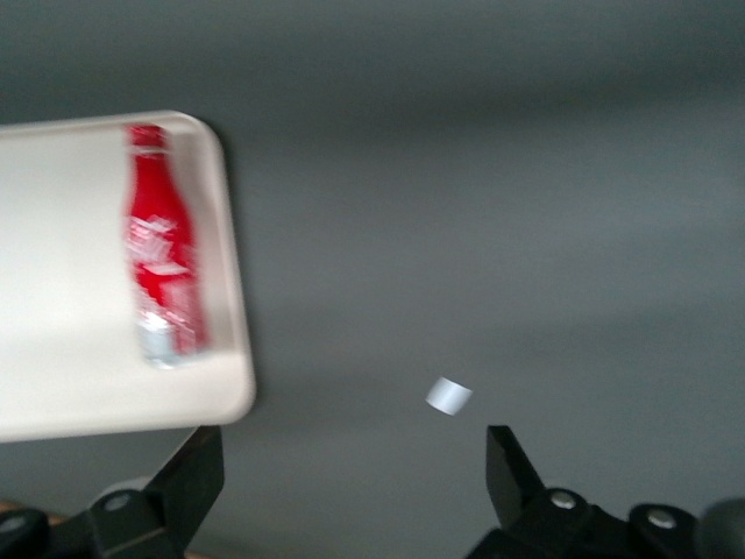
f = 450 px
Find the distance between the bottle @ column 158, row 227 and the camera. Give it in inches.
Around 13.8 inches
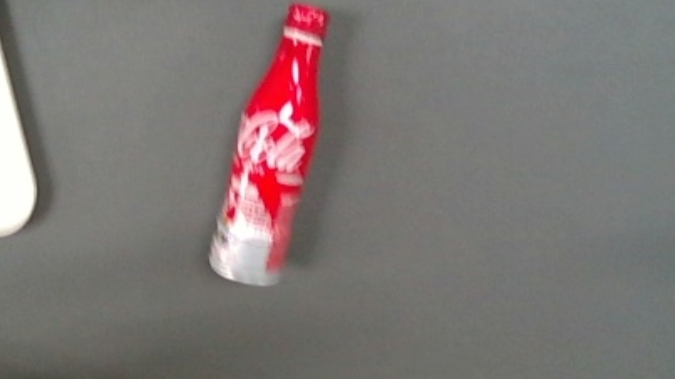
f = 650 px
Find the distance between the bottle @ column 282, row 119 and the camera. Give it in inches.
Around 16.3 inches
